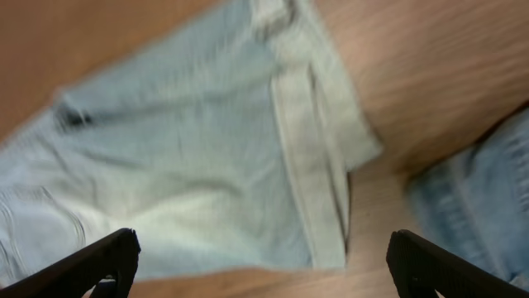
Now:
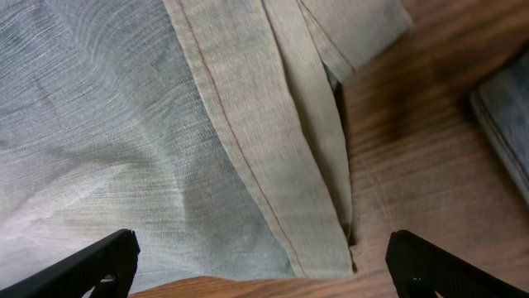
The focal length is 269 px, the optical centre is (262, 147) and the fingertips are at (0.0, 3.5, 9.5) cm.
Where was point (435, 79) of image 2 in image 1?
[392, 173]
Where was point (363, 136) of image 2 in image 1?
[355, 197]
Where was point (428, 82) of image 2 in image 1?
[389, 174]
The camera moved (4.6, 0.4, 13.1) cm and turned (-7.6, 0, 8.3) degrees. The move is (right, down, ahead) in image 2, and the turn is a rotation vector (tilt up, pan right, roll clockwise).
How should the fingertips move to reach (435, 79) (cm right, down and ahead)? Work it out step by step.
Same point in image 1: (392, 173)
Lens distortion: small
With the camera's turn undone = (392, 173) rotated by (7.6, 0, -8.3) degrees = (392, 118)
Shift in x = 392 − 435 = -43 px
Pixels from centre = 392 − 262 = 130 px
Depth = (focal length × move right − pixels from centre × move ahead) / shift = (269 × 4.6 − 130 × 13.1) / (-43) = (1237.4 − 1703) / (-43) = -465.6 / (-43) = 10.8 cm
Right of the camera = (x − centre x) × depth / focal length = (435 − 262) × 10.8 / 269 = 6.9 cm
Down from the camera = (y − centre y) × depth / focal length = (79 − 147) × 10.8 / 269 = -2.7 cm
Offset = (right, down, depth) − fingertips = (6.9, -2.7, 10.8) − (0.0, 3.5, 9.5) = (6.9, -6.2, 1.3) cm
Between the fingers? no
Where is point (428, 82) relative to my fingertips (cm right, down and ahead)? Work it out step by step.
Same point in image 1: (389, 174)
Lens distortion: small
With the camera's turn undone = (389, 174) rotated by (7.6, 0, -8.3) degrees = (389, 120)
Shift in x = 389 − 428 = -39 px
Pixels from centre = 389 − 262 = 127 px
Depth = (focal length × move right − pixels from centre × move ahead) / shift = (269 × 4.6 − 127 × 13.1) / (-39) = (1237.4 − 1663.7) / (-39) = -426.3 / (-39) = 10.9 cm
Right of the camera ≈ 6.9 cm
Down from the camera ≈ -2.7 cm
Offset = (right, down, depth) − fingertips = (6.9, -2.7, 10.9) − (0.0, 3.5, 9.5) = (6.9, -6.2, 1.4) cm
Between the fingers? no
